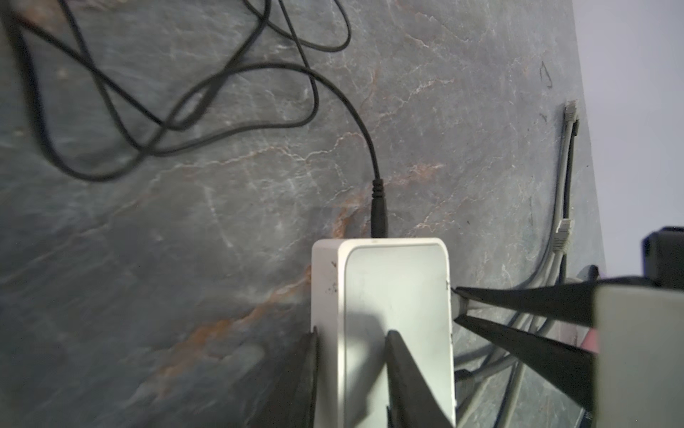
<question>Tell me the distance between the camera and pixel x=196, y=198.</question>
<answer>Around 83 mm.</answer>
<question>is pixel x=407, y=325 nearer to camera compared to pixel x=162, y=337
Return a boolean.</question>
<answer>False</answer>
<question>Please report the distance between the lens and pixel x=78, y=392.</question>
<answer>Around 64 mm.</answer>
